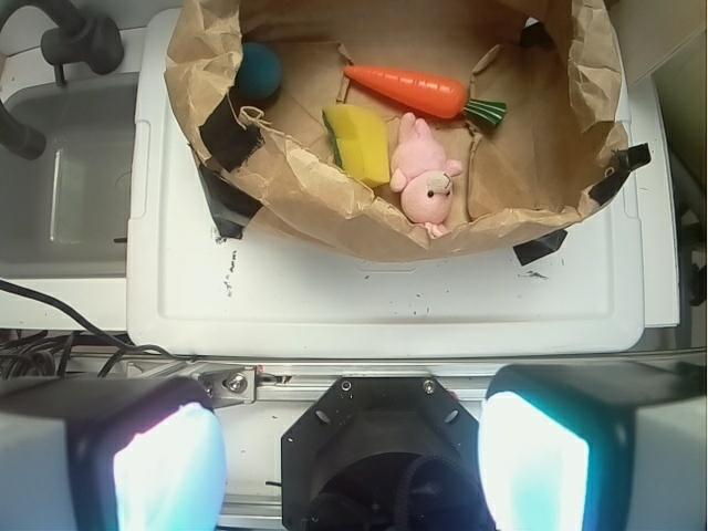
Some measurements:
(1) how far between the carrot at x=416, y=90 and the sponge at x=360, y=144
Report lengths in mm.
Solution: About 65 mm
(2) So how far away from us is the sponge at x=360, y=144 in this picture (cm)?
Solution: About 25.4 cm
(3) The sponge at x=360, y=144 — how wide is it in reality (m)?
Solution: About 0.039 m
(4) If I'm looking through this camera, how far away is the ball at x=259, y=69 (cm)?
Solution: About 25.9 cm
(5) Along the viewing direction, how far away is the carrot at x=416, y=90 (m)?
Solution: About 0.267 m
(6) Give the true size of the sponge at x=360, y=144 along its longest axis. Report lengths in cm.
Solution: About 5.9 cm
